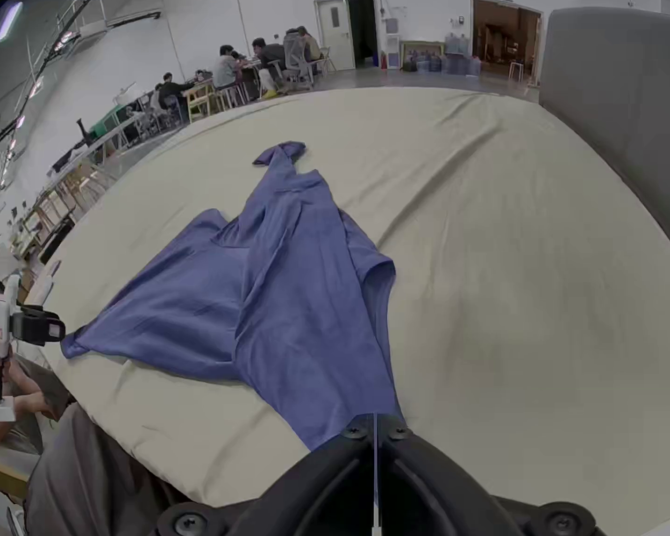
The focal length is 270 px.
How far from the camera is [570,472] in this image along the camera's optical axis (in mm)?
110

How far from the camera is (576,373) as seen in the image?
165mm

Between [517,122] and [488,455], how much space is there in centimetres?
89.8

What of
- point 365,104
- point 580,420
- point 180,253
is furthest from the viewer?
point 365,104

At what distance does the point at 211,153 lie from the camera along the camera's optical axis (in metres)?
0.754

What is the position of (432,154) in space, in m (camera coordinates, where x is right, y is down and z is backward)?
(0.187, -0.234, -0.483)

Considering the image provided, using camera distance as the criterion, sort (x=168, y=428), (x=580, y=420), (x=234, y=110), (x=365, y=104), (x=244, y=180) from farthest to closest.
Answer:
(x=234, y=110), (x=365, y=104), (x=244, y=180), (x=168, y=428), (x=580, y=420)

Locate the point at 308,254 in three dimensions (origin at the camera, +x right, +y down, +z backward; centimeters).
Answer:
(-3.3, -1.7, -33.0)

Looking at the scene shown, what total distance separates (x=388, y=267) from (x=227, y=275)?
20.8cm

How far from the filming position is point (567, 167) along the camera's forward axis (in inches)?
16.26

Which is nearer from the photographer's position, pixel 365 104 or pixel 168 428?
pixel 168 428

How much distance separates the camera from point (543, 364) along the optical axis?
0.597ft

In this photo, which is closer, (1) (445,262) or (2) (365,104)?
(1) (445,262)

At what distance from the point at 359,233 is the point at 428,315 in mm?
144

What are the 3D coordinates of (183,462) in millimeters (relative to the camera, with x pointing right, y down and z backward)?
(-160, 182, -189)

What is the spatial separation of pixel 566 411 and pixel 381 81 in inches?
208.32

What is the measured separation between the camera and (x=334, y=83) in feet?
14.157

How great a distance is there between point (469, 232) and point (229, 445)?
0.366 meters

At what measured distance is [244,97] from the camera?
4.294m

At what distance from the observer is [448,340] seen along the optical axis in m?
0.223

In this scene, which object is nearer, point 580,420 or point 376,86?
point 580,420

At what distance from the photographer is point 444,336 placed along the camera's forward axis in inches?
8.97

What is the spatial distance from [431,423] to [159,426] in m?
0.283
